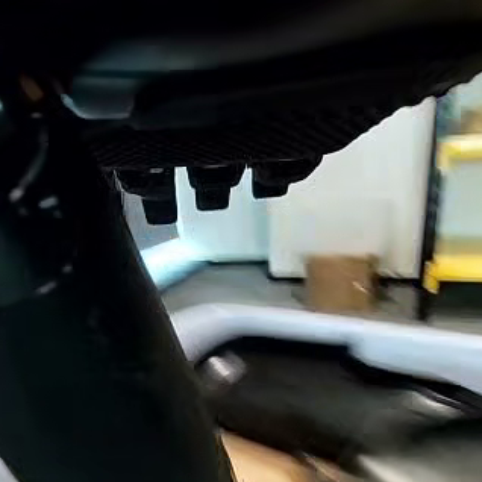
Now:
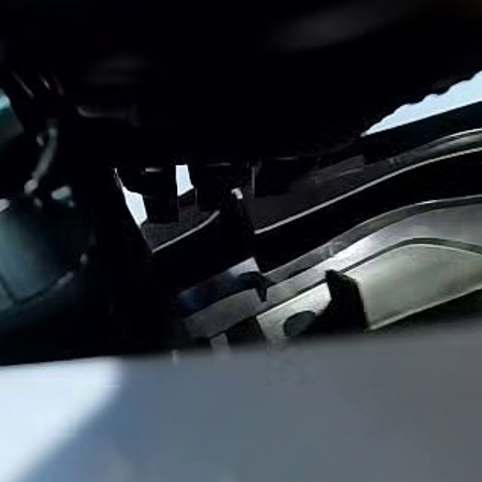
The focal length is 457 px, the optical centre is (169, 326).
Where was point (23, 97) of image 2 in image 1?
on the gripper
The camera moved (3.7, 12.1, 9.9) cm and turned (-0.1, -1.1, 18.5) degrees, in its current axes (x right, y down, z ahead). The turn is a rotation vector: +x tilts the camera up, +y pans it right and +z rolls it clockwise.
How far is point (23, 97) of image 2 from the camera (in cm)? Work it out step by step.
Match in image 1: it moves with the camera, so can't triangulate
Depth ≈ 6.4 cm
